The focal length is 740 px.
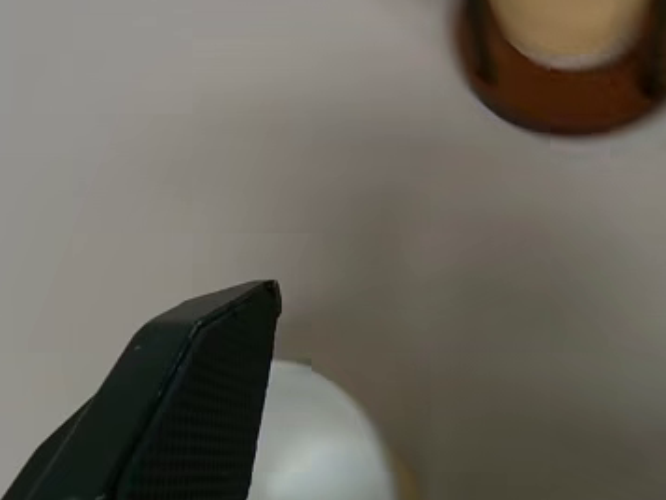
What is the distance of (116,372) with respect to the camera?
3.01 inches

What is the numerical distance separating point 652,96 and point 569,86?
3.0 centimetres

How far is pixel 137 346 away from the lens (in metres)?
0.080

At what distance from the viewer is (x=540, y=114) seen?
0.267m

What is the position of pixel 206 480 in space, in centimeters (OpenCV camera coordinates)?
(-1.3, 2.4, 7.9)

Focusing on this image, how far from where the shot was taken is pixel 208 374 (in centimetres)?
8.0

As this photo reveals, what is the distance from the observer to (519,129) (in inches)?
10.85

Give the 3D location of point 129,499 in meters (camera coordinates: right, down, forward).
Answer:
(-0.017, 0.021, 0.065)

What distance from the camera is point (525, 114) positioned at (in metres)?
0.269

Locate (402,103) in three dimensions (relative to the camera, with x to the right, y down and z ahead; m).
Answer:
(0.028, -0.059, 0.292)

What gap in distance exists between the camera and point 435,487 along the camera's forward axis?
0.792 feet

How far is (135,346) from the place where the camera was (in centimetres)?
8.0

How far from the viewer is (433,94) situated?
0.950 feet
